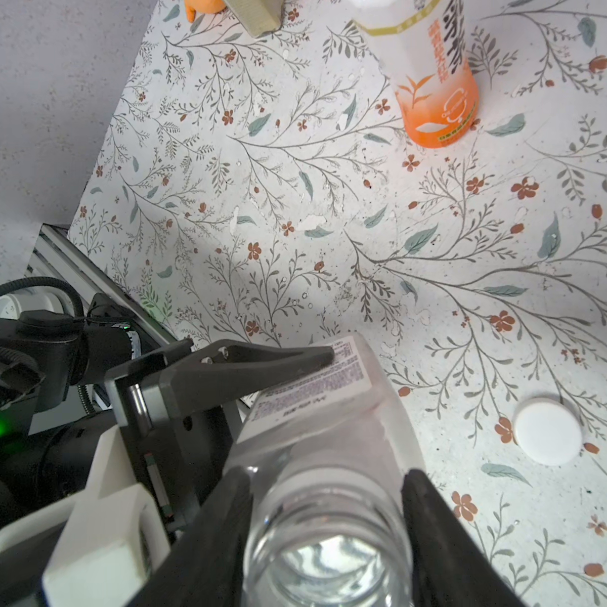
Numbering the items starting from the image's right edge, which gets number 1, the orange-label bottle seen at (412, 30) or the white bottle cap seen at (547, 431)?
the white bottle cap
If you stuck a marker halfway between the orange-label bottle seen at (412, 30) and the white bottle cap seen at (547, 431), which side of the marker would the orange-label bottle seen at (412, 30) be on, right or left?
left
If your eyes travel down the frame, which of the white bottle cap seen at (547, 431) or the orange-label bottle seen at (412, 30) is the final one they meet?
the white bottle cap
